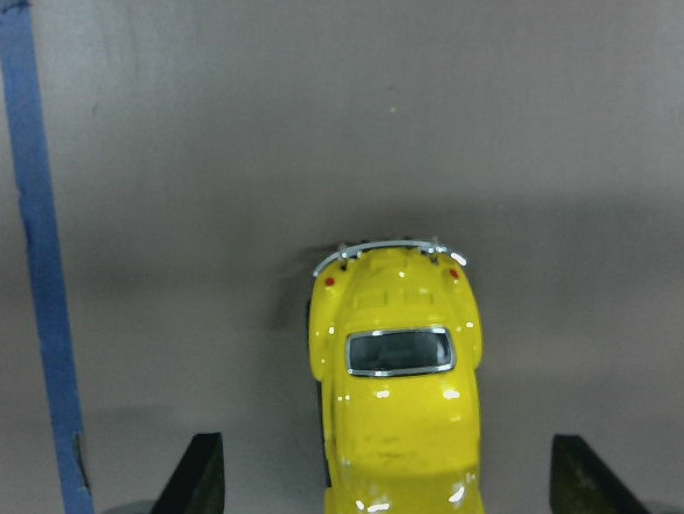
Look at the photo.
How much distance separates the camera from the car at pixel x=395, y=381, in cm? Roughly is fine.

13

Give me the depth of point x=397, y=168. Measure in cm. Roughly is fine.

15

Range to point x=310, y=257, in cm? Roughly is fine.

16

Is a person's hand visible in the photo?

No, there is no hand.

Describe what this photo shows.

A shiny yellow toy car sits on a plain grey surface, partly cut off by the bottom edge of the photo. A blue strip runs down the left side, and two dark gripper tips show at the bottom, one on each side of the car.

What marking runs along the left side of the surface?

A blue stripe that looks like tape.

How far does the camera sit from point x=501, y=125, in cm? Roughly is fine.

15

